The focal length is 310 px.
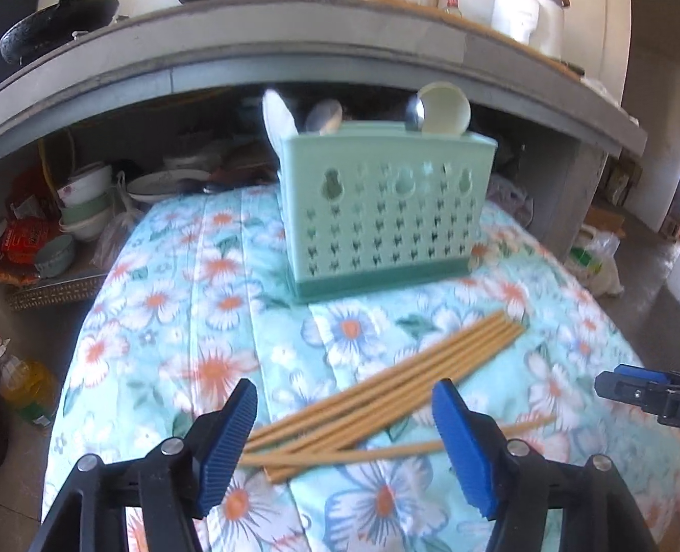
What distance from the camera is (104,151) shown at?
70.9cm

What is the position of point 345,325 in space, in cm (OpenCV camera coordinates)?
(0.4, 3.7, 23.4)

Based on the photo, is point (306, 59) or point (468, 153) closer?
point (468, 153)

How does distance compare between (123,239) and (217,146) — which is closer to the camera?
(123,239)

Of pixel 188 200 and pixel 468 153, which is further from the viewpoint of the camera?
pixel 188 200

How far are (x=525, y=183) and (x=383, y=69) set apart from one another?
0.504 metres

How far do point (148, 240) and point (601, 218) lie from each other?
1.251 meters

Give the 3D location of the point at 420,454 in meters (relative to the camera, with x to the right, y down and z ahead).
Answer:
(0.046, 0.100, 0.153)

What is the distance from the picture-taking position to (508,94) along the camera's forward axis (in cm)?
38.4

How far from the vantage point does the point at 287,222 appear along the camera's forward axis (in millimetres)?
235

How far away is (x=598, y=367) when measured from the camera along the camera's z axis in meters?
0.214

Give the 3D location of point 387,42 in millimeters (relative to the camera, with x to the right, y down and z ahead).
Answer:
(54, -280, 294)

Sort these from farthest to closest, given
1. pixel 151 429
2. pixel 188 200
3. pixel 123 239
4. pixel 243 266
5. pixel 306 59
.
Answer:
pixel 123 239 → pixel 188 200 → pixel 306 59 → pixel 243 266 → pixel 151 429

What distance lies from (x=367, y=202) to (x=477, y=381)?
15.2 centimetres

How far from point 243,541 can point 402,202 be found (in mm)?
248

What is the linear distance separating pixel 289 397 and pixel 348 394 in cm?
3.9

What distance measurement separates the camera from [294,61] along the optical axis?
12.76 inches

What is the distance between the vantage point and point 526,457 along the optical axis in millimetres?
60

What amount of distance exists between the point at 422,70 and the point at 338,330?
0.367 metres

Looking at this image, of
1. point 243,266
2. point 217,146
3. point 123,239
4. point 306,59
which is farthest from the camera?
point 217,146

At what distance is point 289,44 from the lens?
0.912 ft

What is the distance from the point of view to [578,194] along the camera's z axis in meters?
0.557

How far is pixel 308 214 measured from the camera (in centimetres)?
22.2
